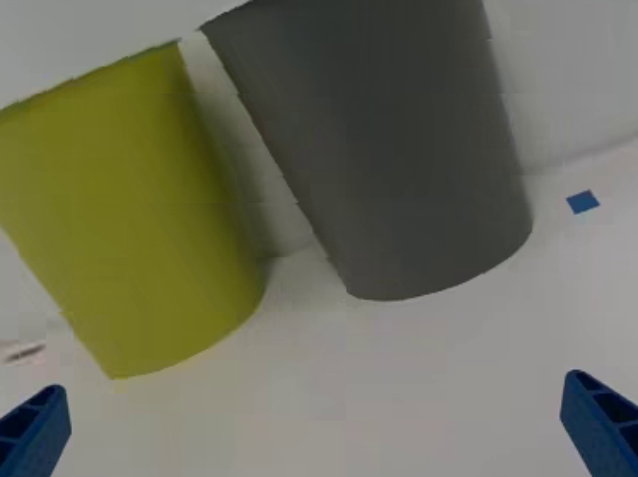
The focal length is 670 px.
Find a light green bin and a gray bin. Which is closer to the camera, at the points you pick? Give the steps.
Light green bin: pixel (125, 220), depth ~ 48.8 cm
Gray bin: pixel (396, 116), depth ~ 42.2 cm
Compare the depths: 42.2 < 48.8
Answer: gray bin
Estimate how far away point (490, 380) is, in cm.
35.3
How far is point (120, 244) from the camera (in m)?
0.49
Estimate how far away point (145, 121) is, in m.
0.48
